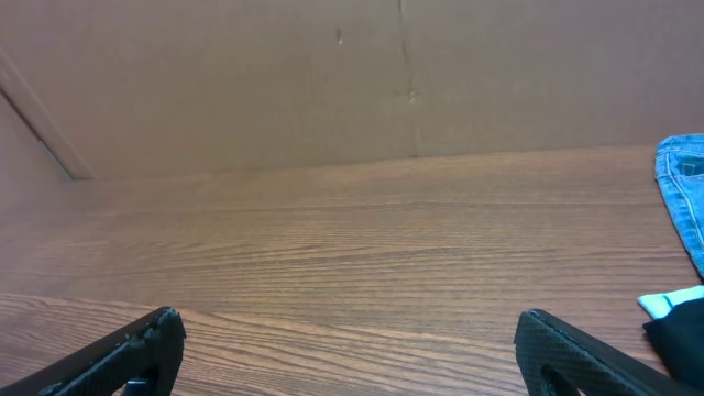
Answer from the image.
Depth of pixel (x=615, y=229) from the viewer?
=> Roughly 37.1 centimeters.
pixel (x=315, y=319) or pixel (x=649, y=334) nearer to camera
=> Pixel (x=649, y=334).
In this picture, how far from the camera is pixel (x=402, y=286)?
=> Roughly 35.9 centimeters.
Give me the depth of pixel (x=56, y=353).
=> Roughly 37.0 centimeters.
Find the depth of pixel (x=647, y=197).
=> Roughly 40.6 centimeters.
